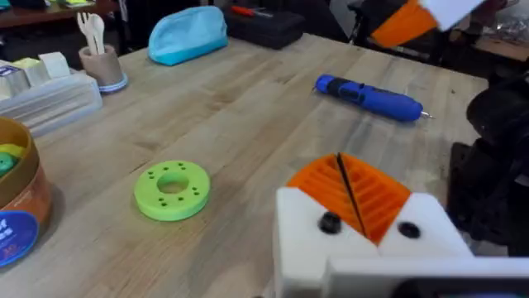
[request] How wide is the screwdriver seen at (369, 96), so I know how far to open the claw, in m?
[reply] Approx. 0.044 m.
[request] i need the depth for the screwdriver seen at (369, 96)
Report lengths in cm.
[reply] Approx. 56.6 cm.
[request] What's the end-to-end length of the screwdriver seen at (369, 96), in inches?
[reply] Approx. 8.0 in.
